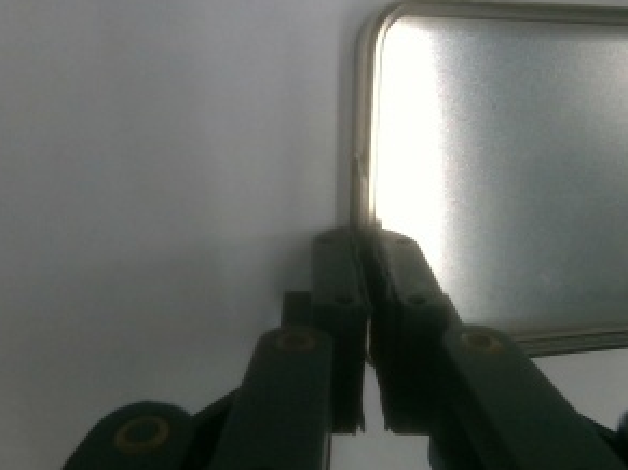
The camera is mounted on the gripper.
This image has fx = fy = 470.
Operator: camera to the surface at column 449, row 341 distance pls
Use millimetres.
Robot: Estimated at 68 millimetres.
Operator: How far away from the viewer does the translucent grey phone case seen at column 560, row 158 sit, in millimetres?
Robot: Approximately 103 millimetres.
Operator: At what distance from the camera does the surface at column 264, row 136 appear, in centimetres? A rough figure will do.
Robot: It's 10 centimetres away.
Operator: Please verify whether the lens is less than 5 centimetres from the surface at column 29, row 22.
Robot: no
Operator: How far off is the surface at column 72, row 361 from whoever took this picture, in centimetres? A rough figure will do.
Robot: The camera is 11 centimetres from the surface at column 72, row 361.
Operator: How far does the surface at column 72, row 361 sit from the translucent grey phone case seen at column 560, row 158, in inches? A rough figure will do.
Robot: It comes to 5 inches.
